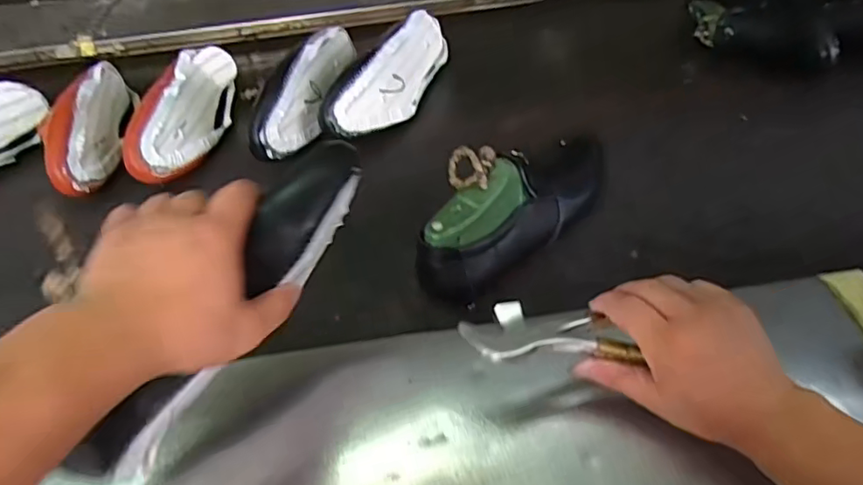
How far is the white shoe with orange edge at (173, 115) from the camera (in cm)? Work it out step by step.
Edges: (232, 56), (130, 174)
Actual span across the view: about 20.0 cm
Apparent span = sqrt((232 - 130)^2 + (174 - 56)^2) = 156 px
Focal length: about 570 px
Distance = focal length * actual span / apparent span = 570 * 20.0 / 156 = 73.1 cm
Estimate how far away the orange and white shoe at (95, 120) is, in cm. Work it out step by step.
Edges: (119, 72), (55, 189)
Actual span across the view: about 17.2 cm
Apparent span = sqrt((119 - 55)^2 + (189 - 72)^2) = 133 px
Distance = focal length * actual span / apparent span = 570 * 17.2 / 133 = 73.7 cm
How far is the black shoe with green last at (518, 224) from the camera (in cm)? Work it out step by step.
Edges: (418, 277), (598, 142)
Actual span across the view: about 22.6 cm
Apparent span = sqrt((598 - 418)^2 + (277 - 142)^2) = 225 px
Distance = focal length * actual span / apparent span = 570 * 22.6 / 225 = 57.3 cm
